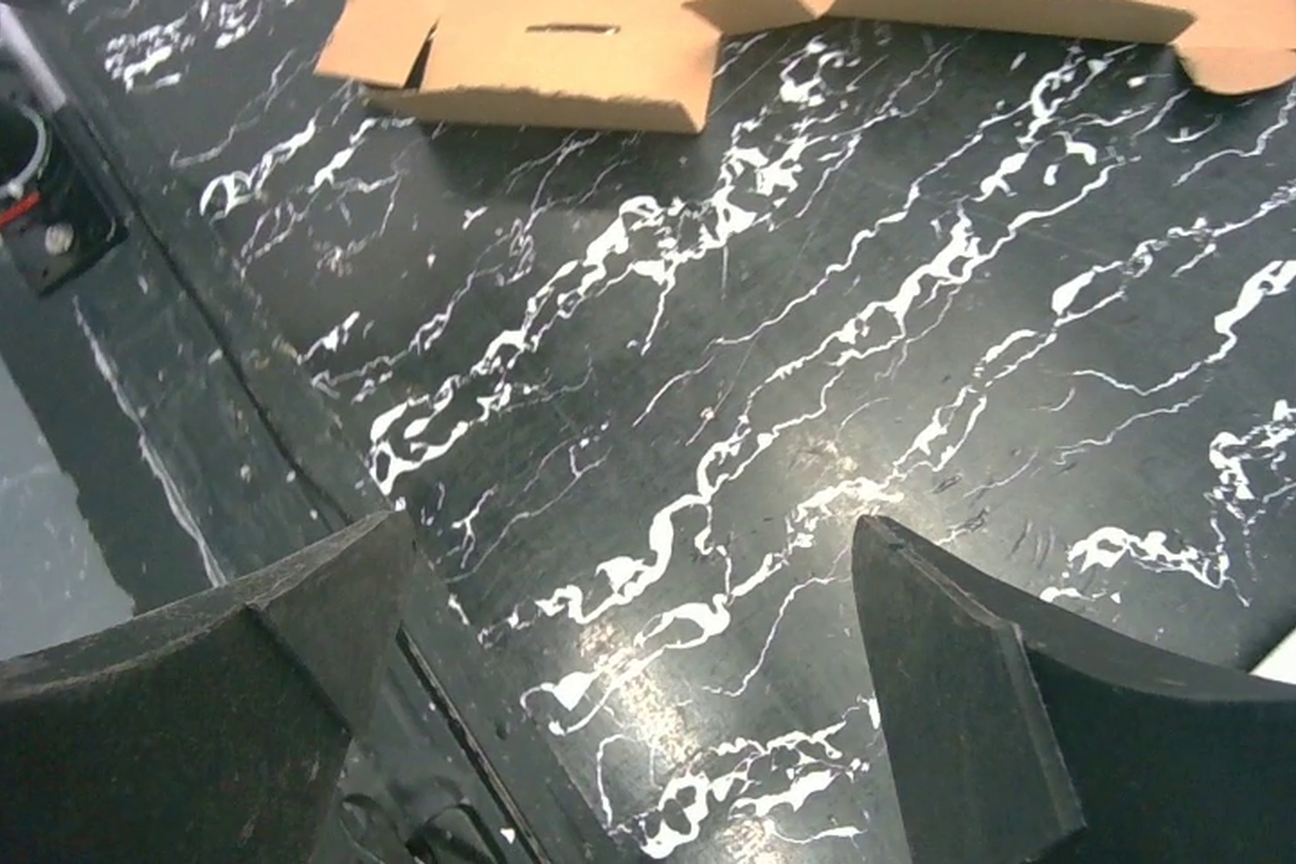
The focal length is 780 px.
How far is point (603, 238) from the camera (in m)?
0.43
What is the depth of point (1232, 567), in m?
0.34
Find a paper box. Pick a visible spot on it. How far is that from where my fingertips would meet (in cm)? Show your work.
Where the fingertips would meet: at (626, 532), depth ≈ 14.9 cm
Paper box: at (578, 63), depth ≈ 46.1 cm
Ahead = object depth − fingertip depth = 46.1 − 14.9 = 31.2 cm
Right of the fingertips ≈ -4.5 cm
Down from the fingertips ≈ -24.1 cm
Straight-line distance = √(ahead² + right² + down²) = √(31.2² + (-4.5)² + (-24.1)²) = 39.7 cm
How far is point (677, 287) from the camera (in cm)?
41.9
